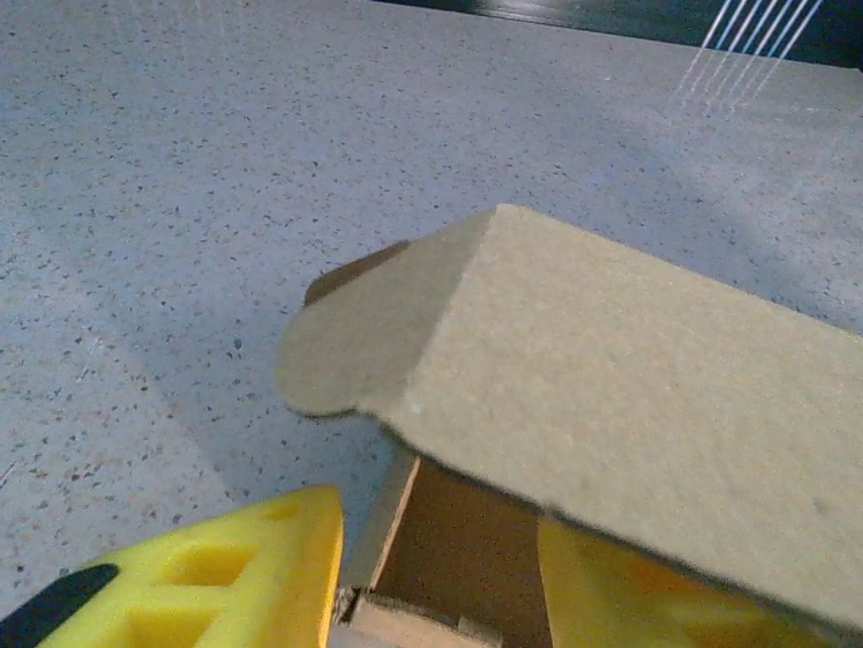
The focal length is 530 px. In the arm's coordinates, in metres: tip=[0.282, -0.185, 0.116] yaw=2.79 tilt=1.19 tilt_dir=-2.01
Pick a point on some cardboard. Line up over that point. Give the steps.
Cardboard: at (585, 334)
Where the gripper would land: (438, 516)
Gap right in the image ≈ 0.005 m
Gap up in the image ≈ 0.003 m
Image right, in the arm's axes = (cos(yaw), sin(yaw)) = (cos(2.79), sin(2.79)) = (-0.939, 0.344)
Image up, in the arm's axes = (-sin(yaw), cos(yaw)) = (-0.344, -0.939)
Move = gap right × image right + gap up × image up = 0.005 × (-0.939, 0.344) + 0.003 × (-0.344, -0.939) = (-0.006, -0.001) m
Target = tip + move = (0.282, -0.185) + (-0.006, -0.001) = (0.276, -0.186) m
Distance to move = √((-0.006)² + (-0.001)²) = 0.006 m
Lined up before the move (within 0.02 m)? 0.006 < 0.02, so yes
